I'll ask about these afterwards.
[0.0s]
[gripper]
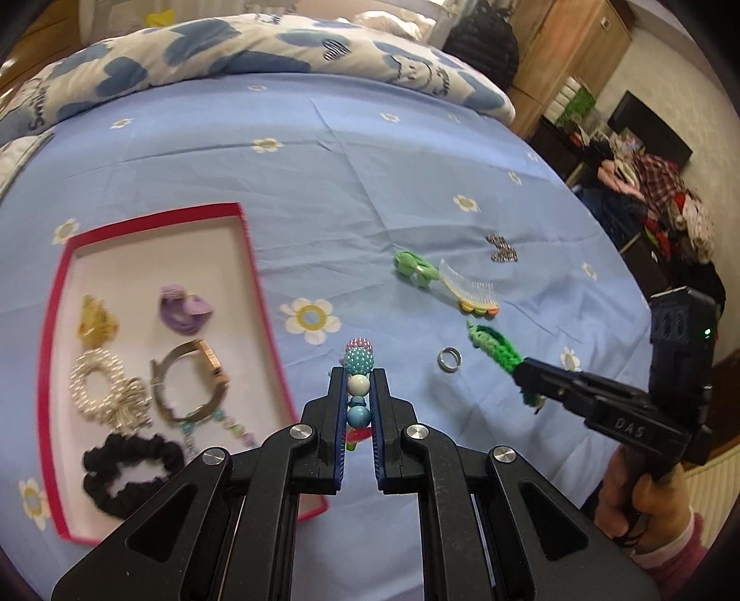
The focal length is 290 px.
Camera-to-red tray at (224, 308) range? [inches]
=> 9.0 in
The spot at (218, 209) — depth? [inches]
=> 10.3 in
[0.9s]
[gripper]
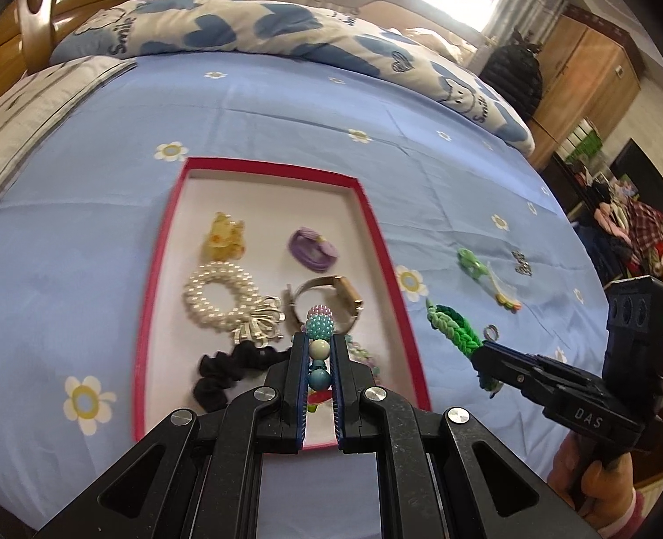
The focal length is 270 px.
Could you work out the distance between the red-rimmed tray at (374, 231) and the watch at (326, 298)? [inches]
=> 3.8 in
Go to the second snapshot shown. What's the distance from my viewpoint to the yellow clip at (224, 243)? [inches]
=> 8.6 in
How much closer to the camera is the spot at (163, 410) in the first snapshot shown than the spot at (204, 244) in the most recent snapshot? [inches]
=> 2.8 in
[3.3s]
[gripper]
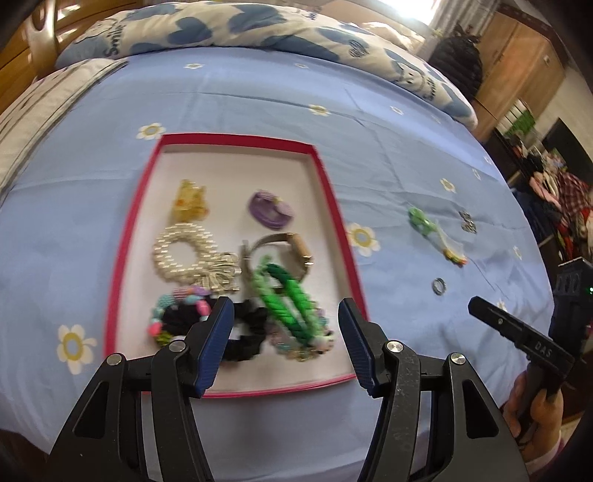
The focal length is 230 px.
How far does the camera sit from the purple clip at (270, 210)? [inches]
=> 9.6 in
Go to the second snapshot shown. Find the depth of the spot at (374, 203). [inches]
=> 14.1 in
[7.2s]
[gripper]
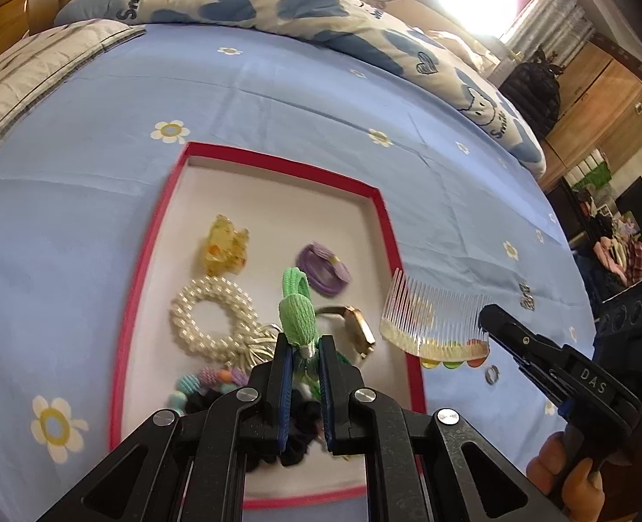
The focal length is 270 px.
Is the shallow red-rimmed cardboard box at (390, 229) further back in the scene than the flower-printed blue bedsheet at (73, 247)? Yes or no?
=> yes
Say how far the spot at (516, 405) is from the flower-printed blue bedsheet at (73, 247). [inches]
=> 20.3 in
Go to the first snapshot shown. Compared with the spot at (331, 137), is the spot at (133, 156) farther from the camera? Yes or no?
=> no
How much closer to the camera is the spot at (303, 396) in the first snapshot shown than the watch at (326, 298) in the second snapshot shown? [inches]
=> 1.7 in
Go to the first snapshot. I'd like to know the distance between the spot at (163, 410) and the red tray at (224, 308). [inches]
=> 4.0 in
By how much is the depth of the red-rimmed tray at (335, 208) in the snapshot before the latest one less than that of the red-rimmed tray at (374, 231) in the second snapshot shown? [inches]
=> 1.9 in
